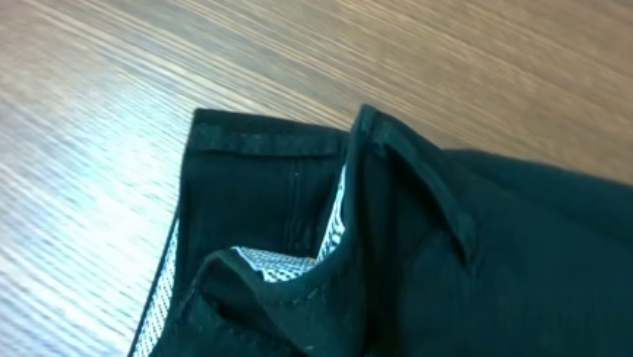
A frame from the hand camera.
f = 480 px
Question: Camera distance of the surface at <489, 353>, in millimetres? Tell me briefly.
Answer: From where the picture was taken, the surface at <489, 353> is about 178 mm away.

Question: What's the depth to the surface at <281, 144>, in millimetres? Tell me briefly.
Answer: From the lens, the surface at <281, 144> is about 203 mm away.

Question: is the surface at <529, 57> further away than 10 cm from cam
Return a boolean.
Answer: true

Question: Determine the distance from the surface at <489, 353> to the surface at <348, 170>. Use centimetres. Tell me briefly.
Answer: The estimated distance from the surface at <348, 170> to the surface at <489, 353> is 9.0 cm.

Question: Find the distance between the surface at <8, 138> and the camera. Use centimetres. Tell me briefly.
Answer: The surface at <8, 138> has a depth from the camera of 20.5 cm.

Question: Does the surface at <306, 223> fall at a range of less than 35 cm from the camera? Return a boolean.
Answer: true

